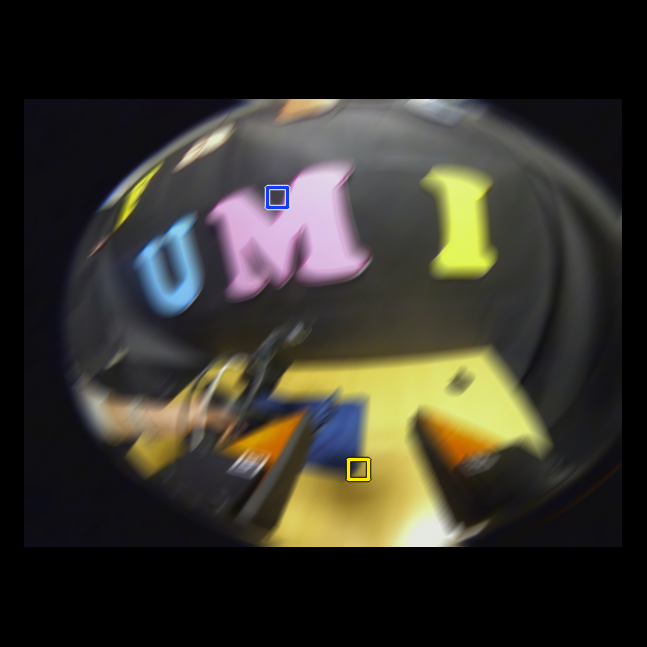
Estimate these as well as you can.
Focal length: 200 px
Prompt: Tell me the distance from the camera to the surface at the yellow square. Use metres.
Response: 0.268

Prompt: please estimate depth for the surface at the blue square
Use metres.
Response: 0.372

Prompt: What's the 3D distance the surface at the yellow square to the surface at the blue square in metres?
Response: 0.678

